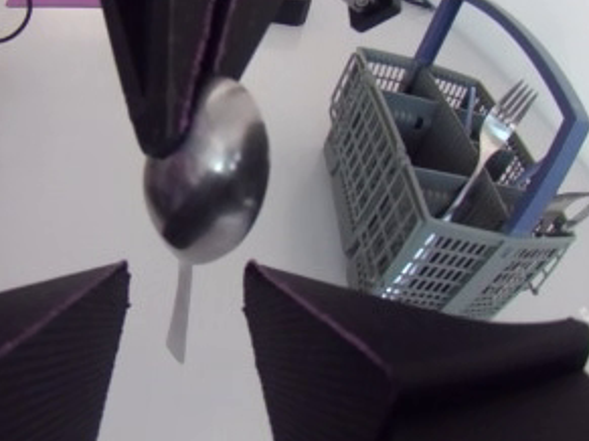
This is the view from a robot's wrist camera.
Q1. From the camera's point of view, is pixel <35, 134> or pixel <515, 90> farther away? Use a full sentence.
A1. Comparing pixel <515, 90> with pixel <35, 134>, the object at greater depth is pixel <35, 134>.

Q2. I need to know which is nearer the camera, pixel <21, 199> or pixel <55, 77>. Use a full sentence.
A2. Of pixel <21, 199> and pixel <55, 77>, the shallower in depth is pixel <21, 199>.

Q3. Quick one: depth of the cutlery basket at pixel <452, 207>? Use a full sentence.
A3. The camera's distance to the cutlery basket at pixel <452, 207> comes out to 0.334m.

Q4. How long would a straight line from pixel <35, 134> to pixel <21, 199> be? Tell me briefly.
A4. A string stretched from pixel <35, 134> to pixel <21, 199> would measure 0.084m.

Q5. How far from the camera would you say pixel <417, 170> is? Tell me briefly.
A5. In camera coordinates, pixel <417, 170> has a depth of 0.323m.

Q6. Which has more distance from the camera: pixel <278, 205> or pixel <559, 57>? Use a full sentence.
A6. In this photo, of pixel <559, 57> and pixel <278, 205>, the more distant one is pixel <559, 57>.

